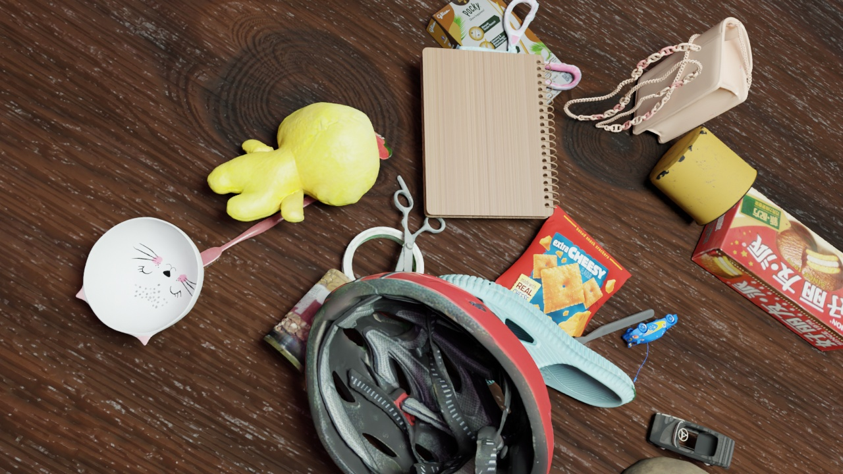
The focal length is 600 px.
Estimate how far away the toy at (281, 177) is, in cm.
67.6
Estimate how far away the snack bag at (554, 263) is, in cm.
74.5
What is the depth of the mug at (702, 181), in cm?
81.7
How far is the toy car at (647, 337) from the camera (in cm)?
75.4
